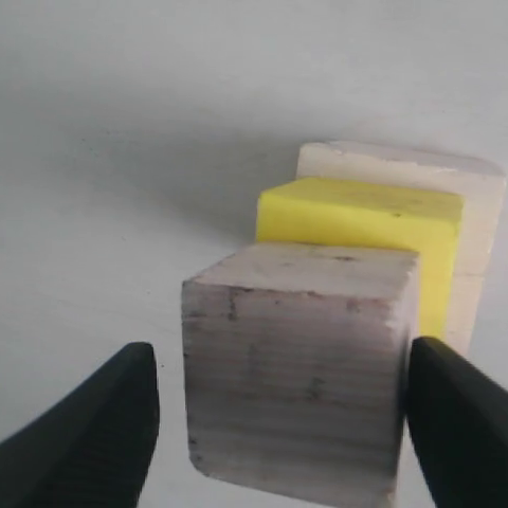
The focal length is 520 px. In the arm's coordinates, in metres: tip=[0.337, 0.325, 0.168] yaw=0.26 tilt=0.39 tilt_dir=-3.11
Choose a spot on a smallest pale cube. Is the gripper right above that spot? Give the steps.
Smallest pale cube: at (300, 330)
Where the gripper would land: (282, 379)
Error right in the image ≈ 0.005 m
Error up in the image ≈ 0.013 m
Image right, in the arm's axes = (cos(yaw), sin(yaw)) = (cos(0.26), sin(0.26)) = (0.966, 0.257)
Image up, in the arm's axes = (-sin(yaw), cos(yaw)) = (-0.257, 0.966)
Move = error right * image right + error up * image up = 0.005 * (0.966, 0.257) + 0.013 * (-0.257, 0.966) = (0.001, 0.014) m
Goal = tip + move = (0.337, 0.325) + (0.001, 0.014) = (0.338, 0.339) m
Length of the move = sqrt(0.001^2 + 0.014^2) = 0.014 m
Lined up (within 0.02 m)? 0.014 < 0.02, so yes
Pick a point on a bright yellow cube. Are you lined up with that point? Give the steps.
Bright yellow cube: at (309, 211)
Where the gripper would land: (282, 379)
Error right in the image ≈ -0.009 m (as if seen from straight overhead; perspective puts the point's pixel right of the landing spot)
Error up in the image ≈ 0.029 m
Image right, in the arm's axes = (cos(yaw), sin(yaw)) = (cos(0.26), sin(0.26)) = (0.966, 0.257)
Image up, in the arm's axes = (-sin(yaw), cos(yaw)) = (-0.257, 0.966)
Move = error right * image right + error up * image up = -0.009 * (0.966, 0.257) + 0.029 * (-0.257, 0.966) = (-0.016, 0.026) m
Goal = tip + move = (0.337, 0.325) + (-0.016, 0.026) = (0.321, 0.351) m
Length of the move = sqrt((-0.016)^2 + 0.026^2) = 0.031 m
Lined up (within 0.02 m)? 0.031 >= 0.02, so no
